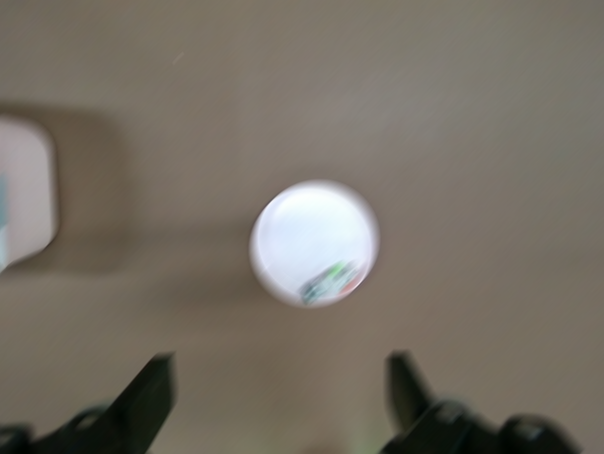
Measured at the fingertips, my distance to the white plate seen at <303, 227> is 40.2 cm.
